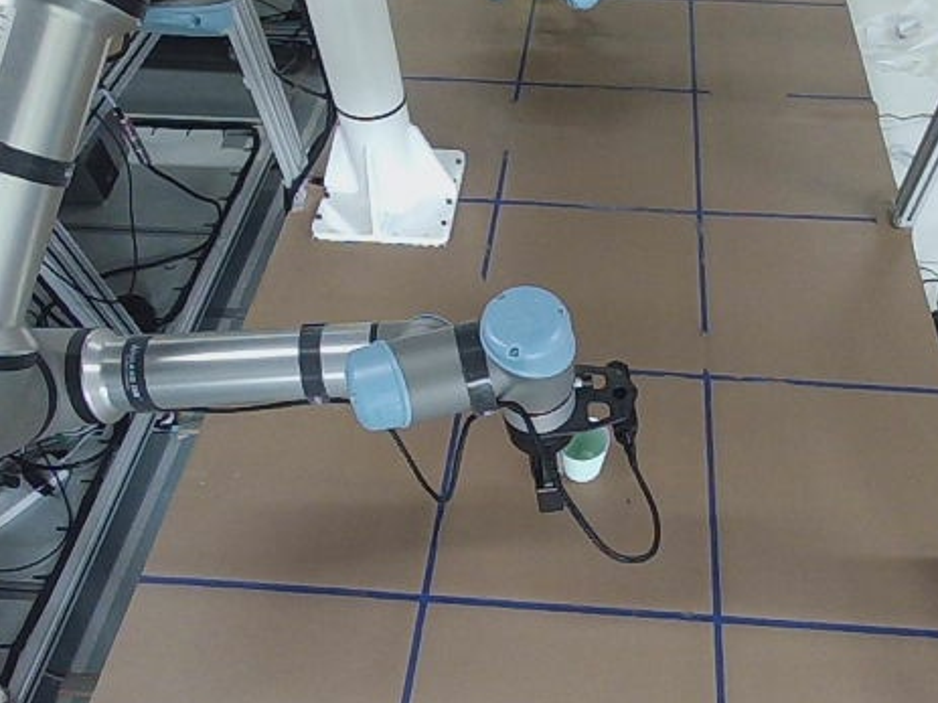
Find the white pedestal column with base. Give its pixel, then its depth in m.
(387, 183), 1.383 m
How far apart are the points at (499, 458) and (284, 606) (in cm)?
36.2
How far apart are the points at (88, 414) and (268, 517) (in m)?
0.415
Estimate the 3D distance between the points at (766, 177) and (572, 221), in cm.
41.8
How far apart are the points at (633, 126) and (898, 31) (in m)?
0.885
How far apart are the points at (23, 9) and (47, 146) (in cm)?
9.2
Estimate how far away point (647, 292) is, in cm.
134.6
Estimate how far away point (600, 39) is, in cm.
181.9
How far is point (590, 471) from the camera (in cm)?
110.4
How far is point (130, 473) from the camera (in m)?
1.991
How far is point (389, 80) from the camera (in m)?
1.240
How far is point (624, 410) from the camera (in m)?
0.745
